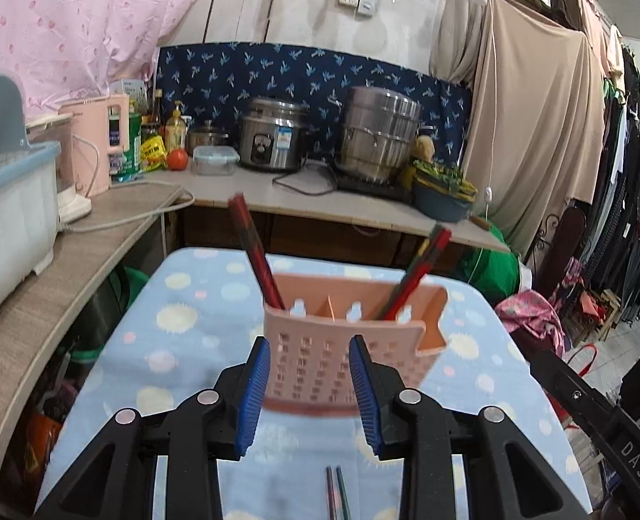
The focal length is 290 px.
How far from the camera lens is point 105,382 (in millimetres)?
244

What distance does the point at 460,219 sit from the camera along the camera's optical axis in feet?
3.010

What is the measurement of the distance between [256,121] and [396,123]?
0.461 meters

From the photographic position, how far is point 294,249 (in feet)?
2.885

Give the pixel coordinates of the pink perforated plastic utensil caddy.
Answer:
[345, 339]

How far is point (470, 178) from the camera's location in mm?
1166

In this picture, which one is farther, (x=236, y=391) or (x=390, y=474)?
(x=390, y=474)

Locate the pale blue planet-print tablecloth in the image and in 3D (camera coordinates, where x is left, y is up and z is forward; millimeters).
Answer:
(160, 339), at (213, -105, 327)

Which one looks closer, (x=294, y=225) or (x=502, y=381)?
(x=502, y=381)

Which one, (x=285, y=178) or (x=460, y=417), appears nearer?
(x=460, y=417)

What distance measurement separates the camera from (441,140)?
1.127 metres

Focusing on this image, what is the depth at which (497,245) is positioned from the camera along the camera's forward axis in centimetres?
86.1

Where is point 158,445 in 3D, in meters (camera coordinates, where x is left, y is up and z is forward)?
(0.045, -0.052, 0.058)

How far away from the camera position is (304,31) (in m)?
0.990

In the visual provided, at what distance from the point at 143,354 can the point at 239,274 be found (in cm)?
23.0

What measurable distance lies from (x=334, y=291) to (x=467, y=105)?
4.277ft

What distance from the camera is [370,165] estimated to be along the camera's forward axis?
906 millimetres

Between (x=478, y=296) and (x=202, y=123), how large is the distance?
1168 mm

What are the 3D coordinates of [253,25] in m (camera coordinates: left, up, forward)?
(0.286, 1.071, 0.943)
